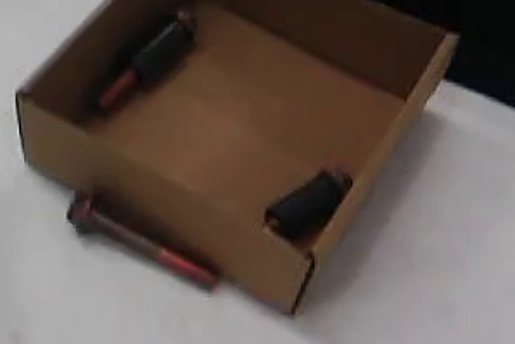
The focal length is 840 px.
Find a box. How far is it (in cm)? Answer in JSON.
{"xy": [305, 78], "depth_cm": 45.0}
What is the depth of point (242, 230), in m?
0.348
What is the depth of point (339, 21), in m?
0.434
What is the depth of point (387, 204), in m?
0.414
